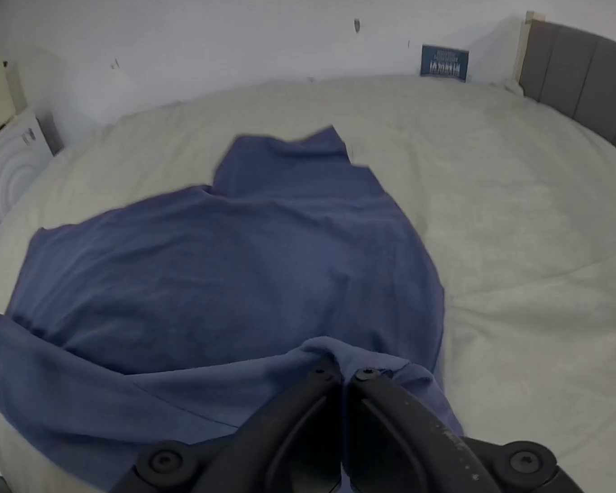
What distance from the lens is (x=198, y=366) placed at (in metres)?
0.162

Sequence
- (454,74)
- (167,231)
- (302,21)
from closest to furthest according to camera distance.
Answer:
1. (167,231)
2. (302,21)
3. (454,74)

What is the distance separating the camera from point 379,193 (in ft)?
0.807

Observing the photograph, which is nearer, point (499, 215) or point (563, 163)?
point (499, 215)

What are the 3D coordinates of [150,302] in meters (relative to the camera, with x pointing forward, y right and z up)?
(0.199, -0.142, -0.048)

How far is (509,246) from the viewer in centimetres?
18.3

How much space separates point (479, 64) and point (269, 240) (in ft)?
3.172

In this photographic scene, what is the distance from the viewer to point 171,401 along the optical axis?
146 millimetres

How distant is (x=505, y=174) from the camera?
24.8cm

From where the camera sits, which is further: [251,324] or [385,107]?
[385,107]

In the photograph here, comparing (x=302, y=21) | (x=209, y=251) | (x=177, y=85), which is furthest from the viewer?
(x=177, y=85)

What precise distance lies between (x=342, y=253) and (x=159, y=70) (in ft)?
3.463

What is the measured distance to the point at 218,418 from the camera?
5.48 inches

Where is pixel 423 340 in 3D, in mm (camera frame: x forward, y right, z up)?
(149, 74, -63)

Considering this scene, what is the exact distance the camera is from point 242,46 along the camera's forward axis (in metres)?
0.683

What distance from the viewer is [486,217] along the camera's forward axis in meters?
0.209

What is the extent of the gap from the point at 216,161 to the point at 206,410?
32.4cm

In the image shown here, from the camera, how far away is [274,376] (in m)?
0.143

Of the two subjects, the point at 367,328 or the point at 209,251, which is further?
the point at 209,251

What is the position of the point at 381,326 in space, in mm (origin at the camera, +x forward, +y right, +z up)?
(162, 48, -54)

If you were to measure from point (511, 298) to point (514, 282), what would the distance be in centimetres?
1.8

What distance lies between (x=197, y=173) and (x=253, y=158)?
100mm

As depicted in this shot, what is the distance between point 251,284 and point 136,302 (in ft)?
0.373
